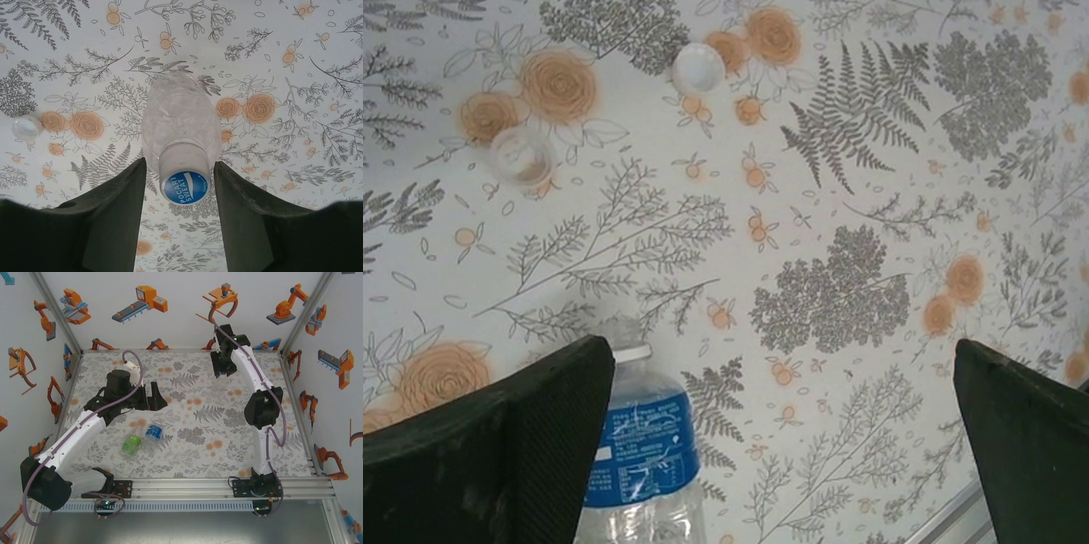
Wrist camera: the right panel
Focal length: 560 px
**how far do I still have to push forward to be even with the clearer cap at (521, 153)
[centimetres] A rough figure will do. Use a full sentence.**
In the gripper's forward direction, the gap from the tips to the clearer cap at (521, 153) measures 16 centimetres.

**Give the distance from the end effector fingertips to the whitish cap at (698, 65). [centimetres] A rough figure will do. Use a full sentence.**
The whitish cap at (698, 65) lies roughly 25 centimetres from the fingertips.

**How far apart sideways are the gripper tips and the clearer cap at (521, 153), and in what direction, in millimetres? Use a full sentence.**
The left/right displacement of the clearer cap at (521, 153) relative to the tool tip is 142 millimetres left.

